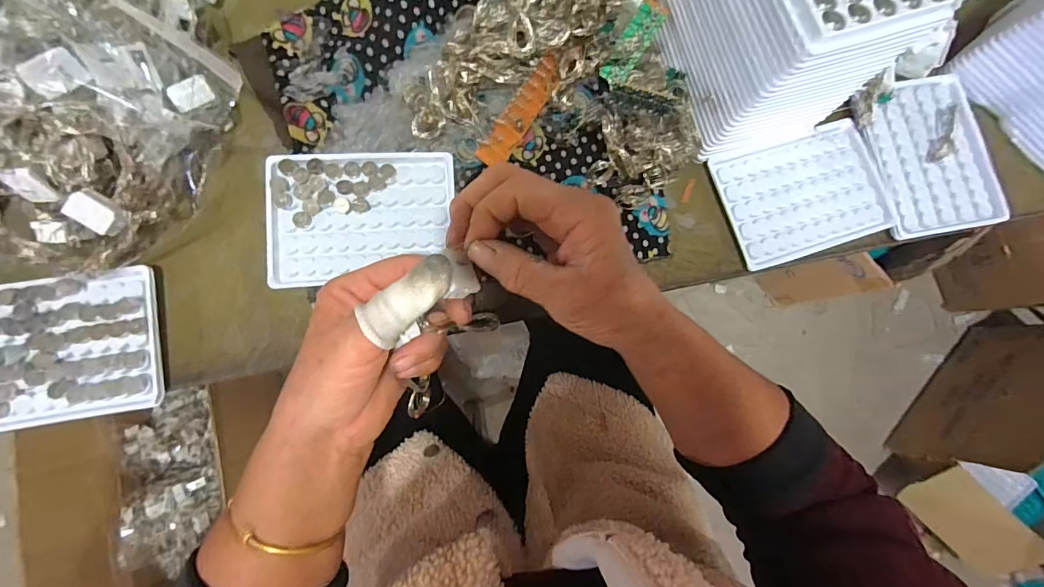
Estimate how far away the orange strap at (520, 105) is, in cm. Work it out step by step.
Endpoints: (557, 57), (484, 164)
True size ≈ 9.8 cm
Size in pixels = sqrt((557 - 484)^2 + (164 - 57)^2) = 130 px
Focal length ≈ 450 px
Distance from the camera = focal length * true size / size in pixels = 450 * 9.8 / 130 = 33.9 cm
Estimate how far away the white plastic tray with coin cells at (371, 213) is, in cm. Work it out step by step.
Endpoints: (265, 220), (449, 220)
True size ≈ 13.1 cm
Size in pixels = 449 - 265 = 184 px
Distance from the camera = focal length * true size / size in pixels = 450 * 13.1 / 184 = 32.0 cm
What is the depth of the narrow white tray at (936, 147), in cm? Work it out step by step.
Endpoints: (906, 80), (952, 232)
True size ≈ 12.9 cm
Size in pixels = sqrt((952 - 906)^2 + (232 - 80)^2) = 159 px
Distance from the camera = focal length * true size / size in pixels = 450 * 12.9 / 159 = 36.5 cm
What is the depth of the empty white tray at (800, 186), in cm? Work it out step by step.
Endpoints: (727, 216), (875, 166)
True size ≈ 12.5 cm
Size in pixels = sqrt((875 - 727)^2 + (216 - 166)^2) = 156 px
Distance from the camera = focal length * true size / size in pixels = 450 * 12.5 / 156 = 36.1 cm
